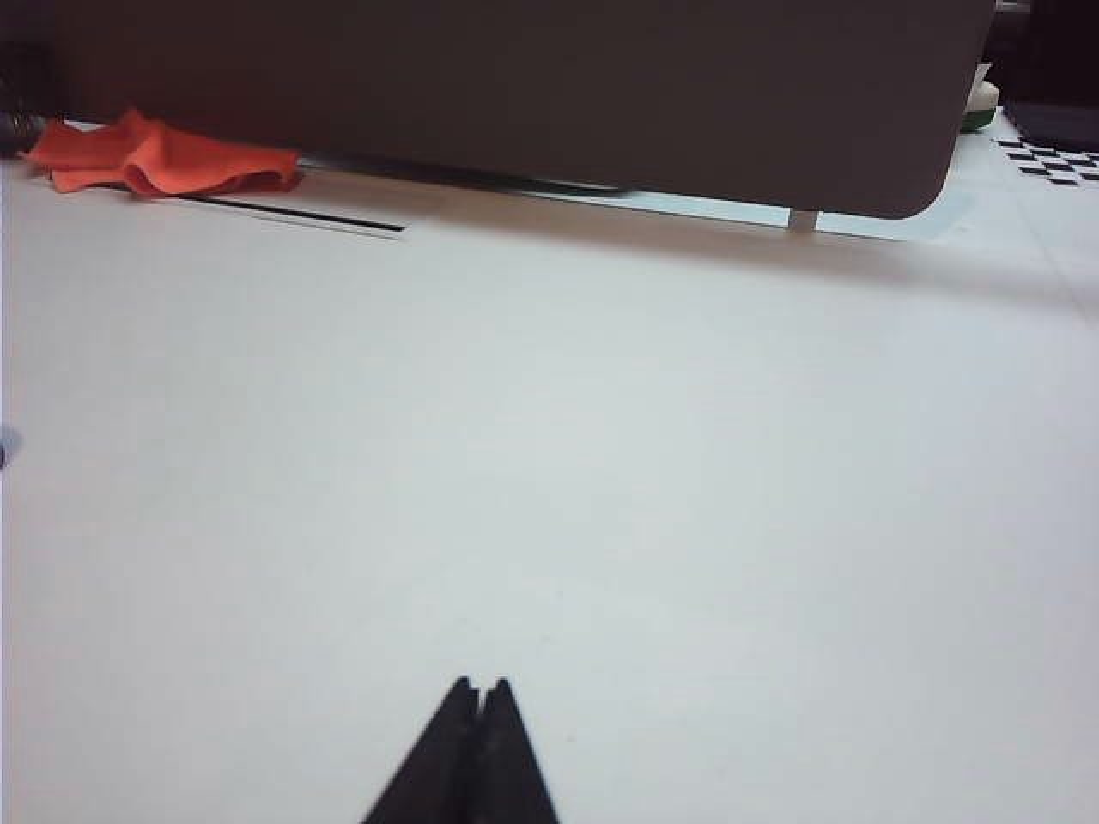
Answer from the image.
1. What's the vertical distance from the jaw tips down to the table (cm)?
The drop is 14.2cm.
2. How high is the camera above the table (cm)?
The camera is at 22.5cm.
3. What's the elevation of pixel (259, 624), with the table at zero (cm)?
It's 0.0cm up.
